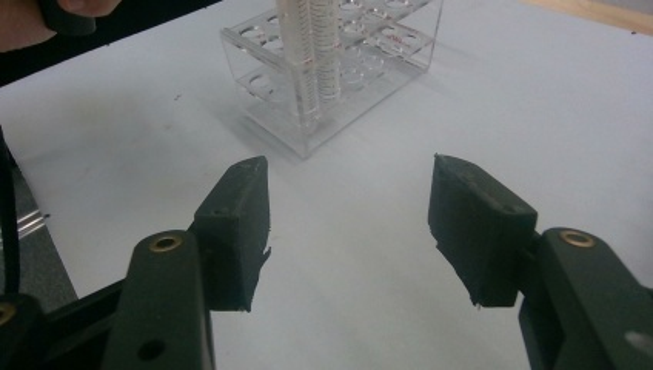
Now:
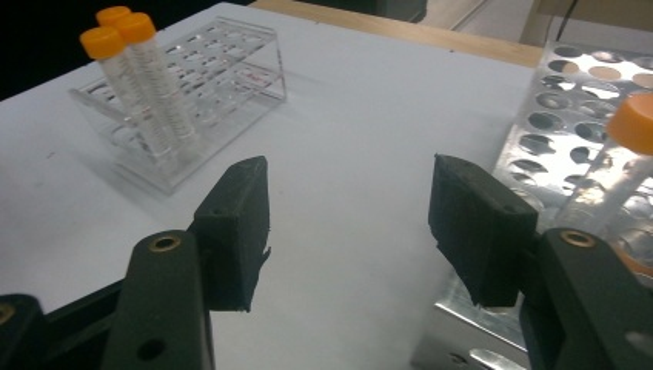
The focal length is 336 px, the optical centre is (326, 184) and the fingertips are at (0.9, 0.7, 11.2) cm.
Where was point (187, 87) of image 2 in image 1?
[347, 40]
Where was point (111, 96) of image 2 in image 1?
[264, 41]
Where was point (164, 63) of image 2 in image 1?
[334, 9]
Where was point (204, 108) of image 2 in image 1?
[347, 68]
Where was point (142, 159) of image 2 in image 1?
[277, 116]
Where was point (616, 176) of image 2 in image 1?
out of view
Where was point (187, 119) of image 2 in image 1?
[337, 77]
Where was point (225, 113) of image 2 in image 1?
[374, 76]
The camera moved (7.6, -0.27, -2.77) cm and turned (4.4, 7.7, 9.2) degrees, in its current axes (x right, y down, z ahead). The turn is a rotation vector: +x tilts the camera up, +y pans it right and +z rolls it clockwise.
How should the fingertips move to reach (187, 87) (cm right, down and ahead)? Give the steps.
Match in image 1: (347, 40)
Lens distortion: small
Without the rotation = (347, 40) rotated by (-4.4, -7.7, -9.2) degrees = (281, 71)
Shift in x = 281 − 187 = 94 px
Pixels from centre = 281 − 326 = -45 px
Depth = (focal length × move right − pixels from centre × move ahead) / shift = (336 × 7.6 − (-45) × (-2.77)) / 94 = (2553.6 − 124.65) / 94 = 2428.95 / 94 = 25.8 cm
Right of the camera = (x − centre x) × depth / focal length = (187 − 326) × 25.8 / 336 = -10.7 cm
Down from the camera = (y − centre y) × depth / focal length = (87 − 184) × 25.8 / 336 = -7.4 cm
From the fingertips = (right, down, depth) − fingertips = (-10.7, -7.4, 25.8) − (0.9, 0.7, 11.2) = (-11.6, -8.1, 14.6) cm
Between the fingers? no
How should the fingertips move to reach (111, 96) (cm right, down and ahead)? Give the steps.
Match in image 1: (264, 41)
Lens distortion: small
Without the rotation = (264, 41) rotated by (-4.4, -7.7, -9.2) degrees = (198, 81)
Shift in x = 198 − 111 = 87 px
Pixels from centre = 198 − 326 = -128 px
Depth = (focal length × move right − pixels from centre × move ahead) / shift = (336 × 7.6 − (-128) × (-2.77)) / 87 = (2553.6 − 354.56) / 87 = 2199.04 / 87 = 25.3 cm
Right of the camera = (x − centre x) × depth / focal length = (111 − 326) × 25.3 / 336 = -16.2 cm
Down from the camera = (y − centre y) × depth / focal length = (96 − 184) × 25.3 / 336 = -6.6 cm
From the fingertips = (right, down, depth) − fingertips = (-16.2, -6.6, 25.3) − (0.9, 0.7, 11.2) = (-17.1, -7.3, 14.1) cm
Between the fingers? no
